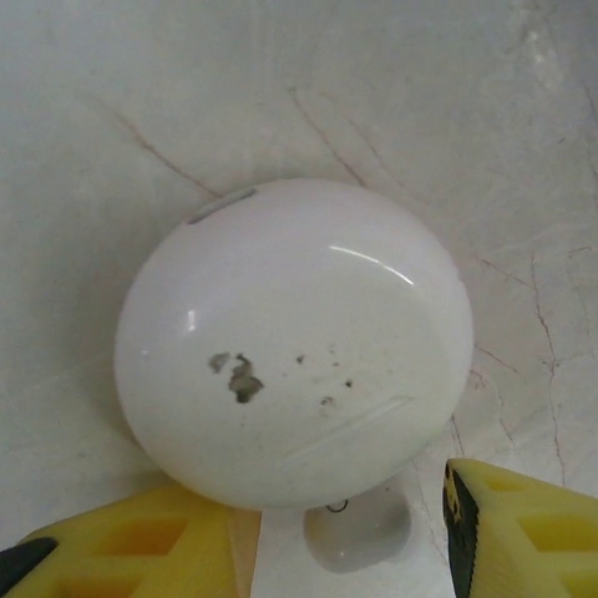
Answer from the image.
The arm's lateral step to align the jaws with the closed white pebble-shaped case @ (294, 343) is 0.7 centimeters to the left.
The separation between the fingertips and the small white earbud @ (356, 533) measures 2.3 centimeters.
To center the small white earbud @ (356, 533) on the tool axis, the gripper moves 0.1 centimeters to the right and 2.2 centimeters down.
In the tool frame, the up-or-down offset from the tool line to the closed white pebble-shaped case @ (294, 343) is 4.1 centimeters up.
